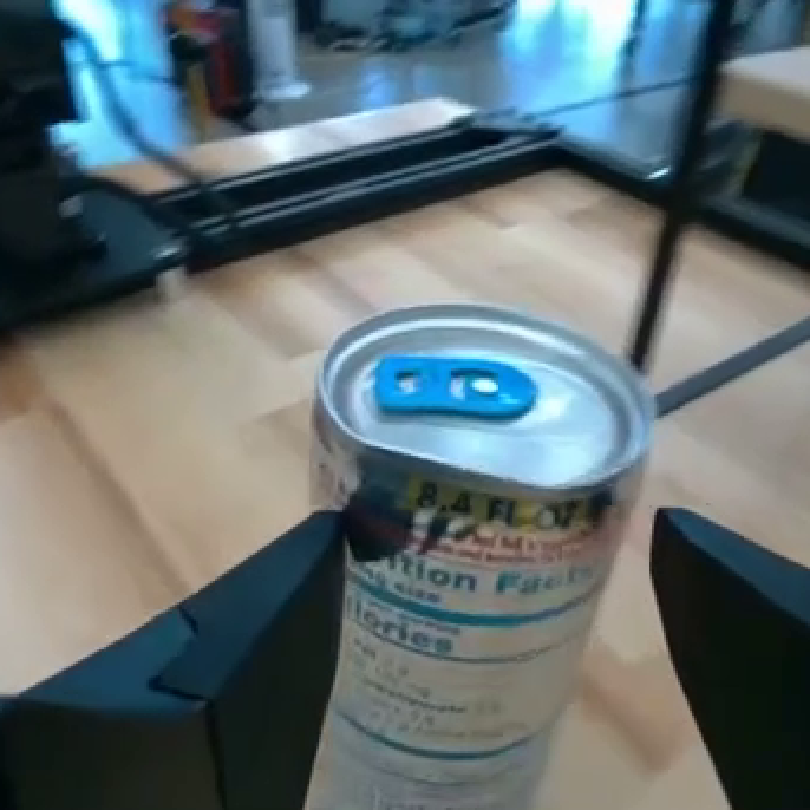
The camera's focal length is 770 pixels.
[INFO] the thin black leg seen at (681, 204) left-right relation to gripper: right
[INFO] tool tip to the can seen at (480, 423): 1.7cm
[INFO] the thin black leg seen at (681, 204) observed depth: 26.8cm
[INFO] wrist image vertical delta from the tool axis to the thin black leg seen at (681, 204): up by 2.8cm
